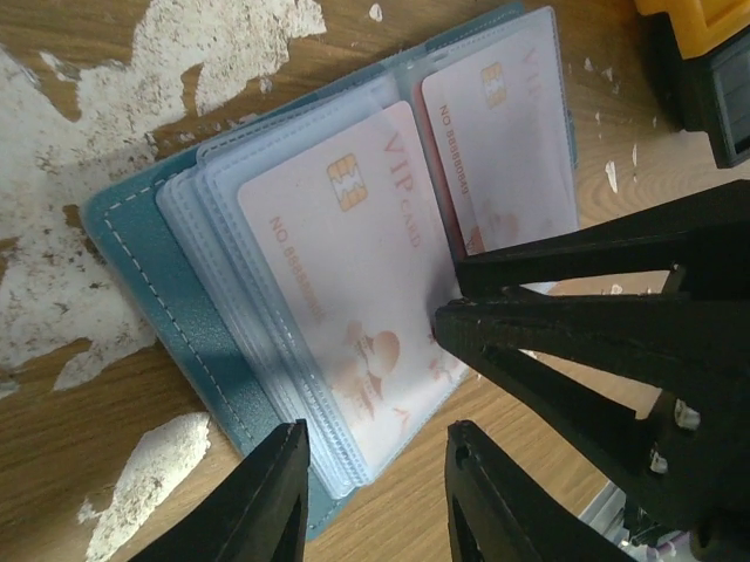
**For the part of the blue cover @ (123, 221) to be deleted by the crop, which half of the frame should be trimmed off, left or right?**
Left.

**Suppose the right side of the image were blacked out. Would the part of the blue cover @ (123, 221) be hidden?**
No.

